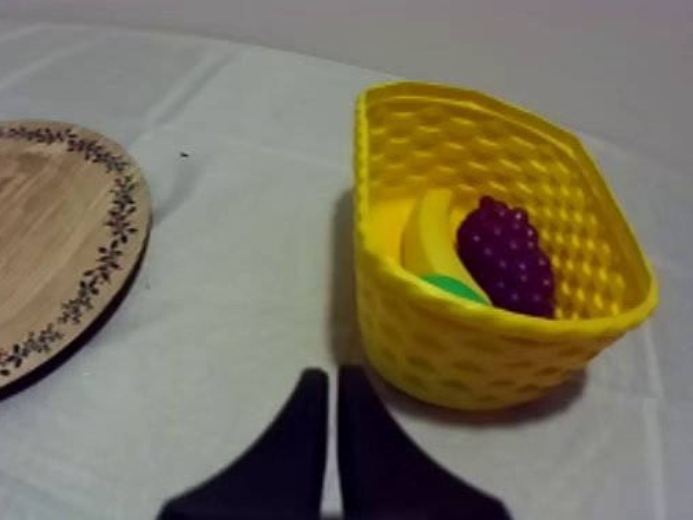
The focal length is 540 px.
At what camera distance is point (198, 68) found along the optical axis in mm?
557

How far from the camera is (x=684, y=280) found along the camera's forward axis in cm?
44.9

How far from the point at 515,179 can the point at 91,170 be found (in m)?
0.340

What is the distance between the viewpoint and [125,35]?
0.597m

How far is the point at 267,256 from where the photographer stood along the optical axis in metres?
0.378

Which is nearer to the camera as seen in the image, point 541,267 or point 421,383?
point 421,383

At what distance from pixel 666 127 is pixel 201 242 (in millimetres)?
581

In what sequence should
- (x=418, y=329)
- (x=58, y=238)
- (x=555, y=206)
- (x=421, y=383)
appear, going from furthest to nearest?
(x=555, y=206), (x=58, y=238), (x=421, y=383), (x=418, y=329)

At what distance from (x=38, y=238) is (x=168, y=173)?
0.123 meters

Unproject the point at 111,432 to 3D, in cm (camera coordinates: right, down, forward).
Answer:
(-12.9, 9.4, 26.4)

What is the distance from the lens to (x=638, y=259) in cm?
28.8

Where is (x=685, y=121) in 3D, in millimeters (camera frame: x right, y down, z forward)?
(438, -181, 579)

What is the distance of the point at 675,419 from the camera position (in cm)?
33.1

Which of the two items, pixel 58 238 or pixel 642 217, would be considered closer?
pixel 58 238

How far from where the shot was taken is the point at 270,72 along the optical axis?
0.573m

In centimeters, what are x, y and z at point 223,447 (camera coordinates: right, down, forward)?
(-6.6, 10.1, 27.2)

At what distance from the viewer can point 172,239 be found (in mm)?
374

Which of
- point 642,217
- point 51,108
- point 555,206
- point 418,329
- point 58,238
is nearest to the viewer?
point 418,329

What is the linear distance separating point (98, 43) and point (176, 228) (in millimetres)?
361

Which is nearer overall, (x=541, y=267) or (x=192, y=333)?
(x=192, y=333)

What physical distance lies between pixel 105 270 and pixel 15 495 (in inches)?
6.23

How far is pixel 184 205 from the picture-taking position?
400mm

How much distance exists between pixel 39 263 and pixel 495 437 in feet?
1.054
